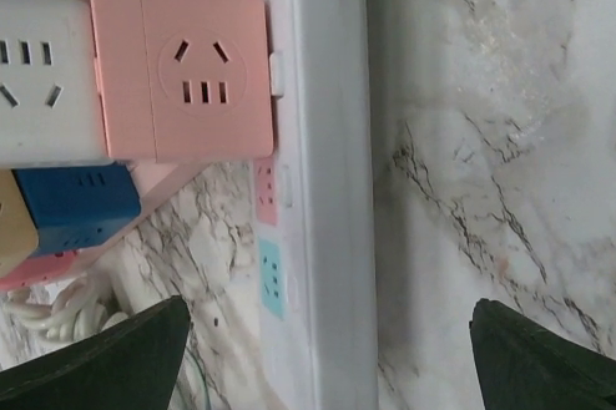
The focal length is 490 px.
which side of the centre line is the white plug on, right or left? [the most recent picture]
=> Left
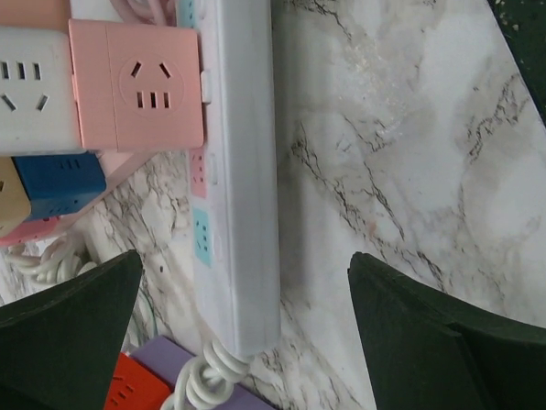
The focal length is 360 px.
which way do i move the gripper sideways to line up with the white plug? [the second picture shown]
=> Left
